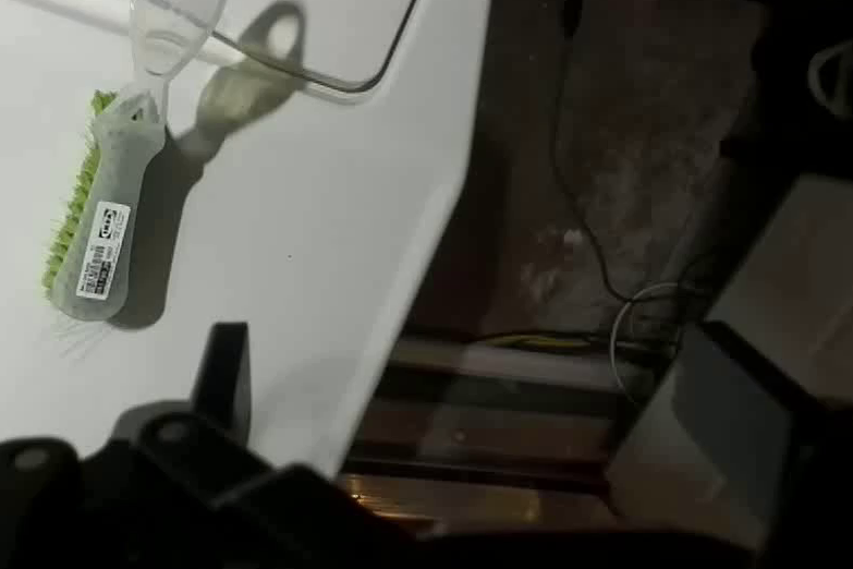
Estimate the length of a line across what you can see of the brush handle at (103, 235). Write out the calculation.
Actual size ≈ 14.5 cm
Endpoints: (82, 320), (139, 95)
Apparent size = √((139 - 82)² + (320 - 95)²) = 232 px
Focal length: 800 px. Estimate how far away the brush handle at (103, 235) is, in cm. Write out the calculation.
Depth = focal length · actual size / apparent size = 800 · 14.5 / 232 = 50.0 cm
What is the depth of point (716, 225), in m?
1.80
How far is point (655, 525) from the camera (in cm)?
178.0
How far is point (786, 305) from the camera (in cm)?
156.2
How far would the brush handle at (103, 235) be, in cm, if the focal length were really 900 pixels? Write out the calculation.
Depth = focal length · actual size / apparent size = 900 · 14.5 / 232 = 56.2 cm
